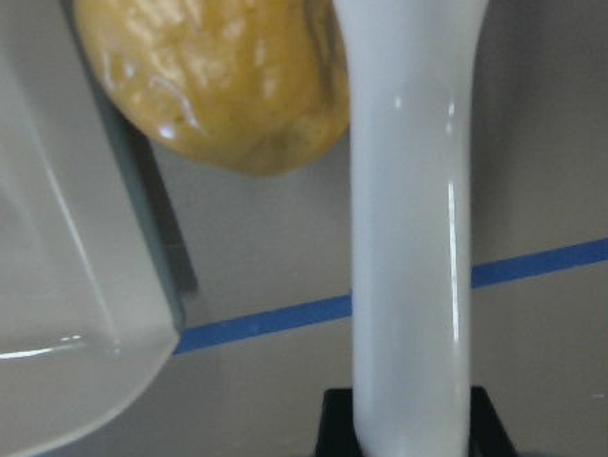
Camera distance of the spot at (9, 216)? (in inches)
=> 8.0 in
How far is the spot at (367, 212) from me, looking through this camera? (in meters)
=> 0.115 m
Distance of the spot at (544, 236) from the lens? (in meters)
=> 0.220 m
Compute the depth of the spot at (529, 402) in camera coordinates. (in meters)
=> 0.261 m
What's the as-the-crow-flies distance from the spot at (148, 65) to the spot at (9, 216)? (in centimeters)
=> 8.0 cm
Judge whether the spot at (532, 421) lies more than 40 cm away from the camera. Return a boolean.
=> false
